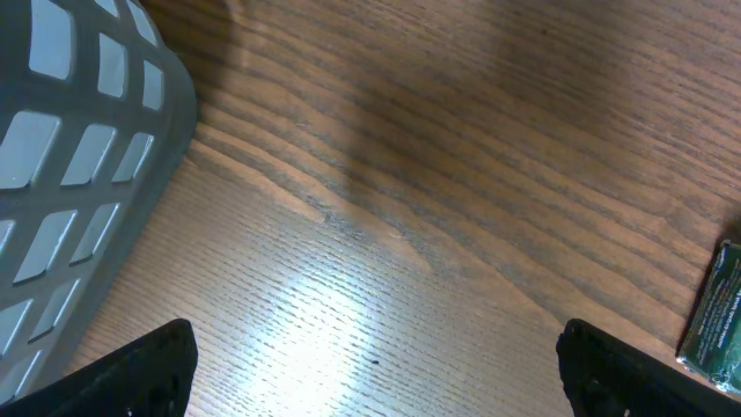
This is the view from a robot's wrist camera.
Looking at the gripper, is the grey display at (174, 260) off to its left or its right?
No grey display in this image.
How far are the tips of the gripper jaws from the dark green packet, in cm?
17.8
